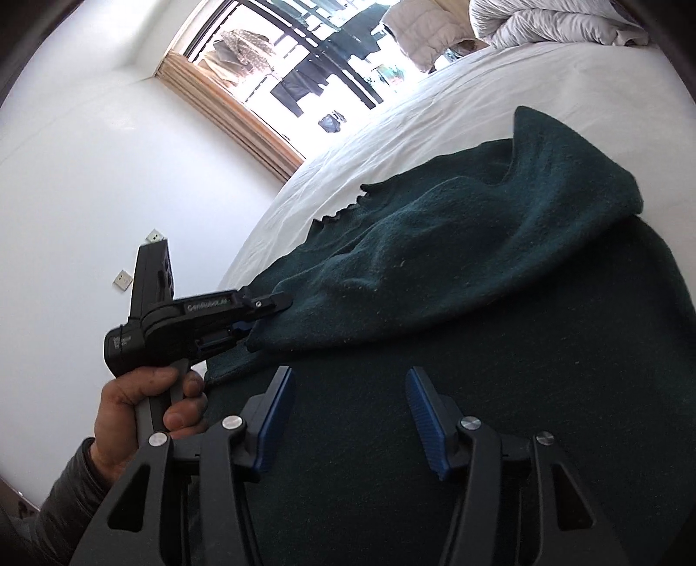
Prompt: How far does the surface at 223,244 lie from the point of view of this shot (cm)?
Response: Approximately 162.9 centimetres.

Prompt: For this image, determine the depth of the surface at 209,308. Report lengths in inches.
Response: Roughly 7.0 inches.

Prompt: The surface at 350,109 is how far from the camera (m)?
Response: About 2.816 metres.

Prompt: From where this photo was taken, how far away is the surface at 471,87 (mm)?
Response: I'd say 384 millimetres.

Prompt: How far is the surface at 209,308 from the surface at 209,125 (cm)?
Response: Somewhere around 256.7 centimetres.

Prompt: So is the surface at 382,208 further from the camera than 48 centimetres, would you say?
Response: No

